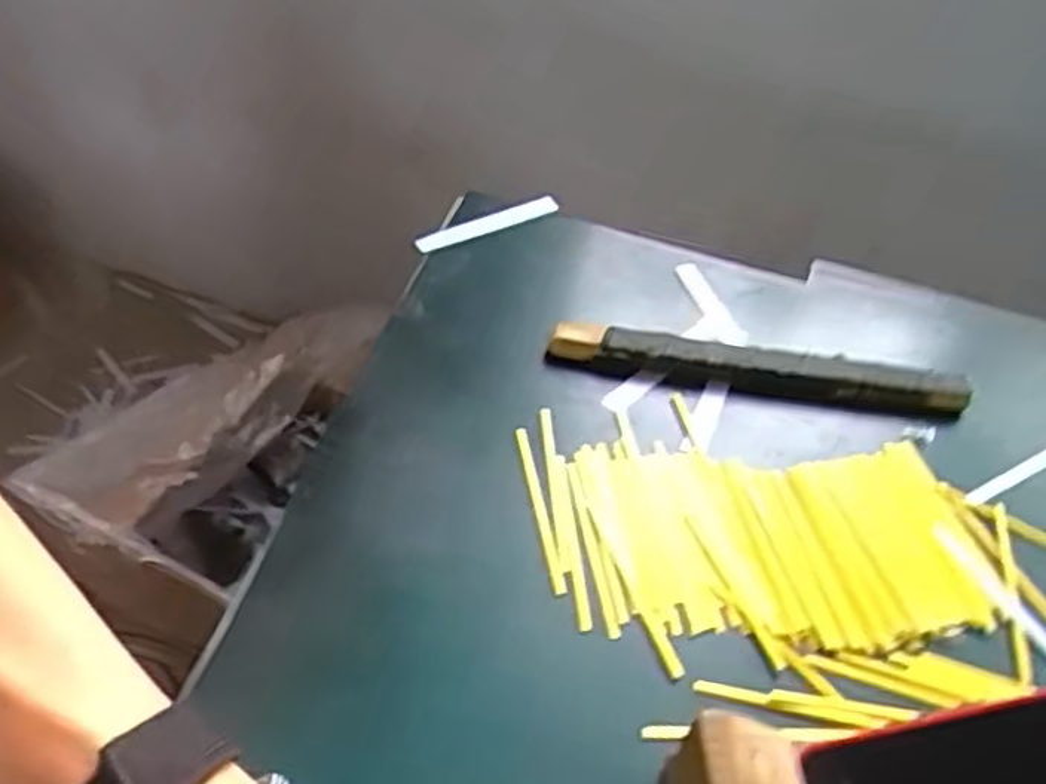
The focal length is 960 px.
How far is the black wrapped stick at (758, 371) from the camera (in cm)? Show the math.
Endpoints: (549, 340), (968, 401)
True span: about 27.3 cm
Span in pixels = sqrt((968 - 549)^2 + (401 - 340)^2) = 423 px
Distance from the camera = focal length * true span / span in pixels = 960 * 27.3 / 423 = 62.0 cm
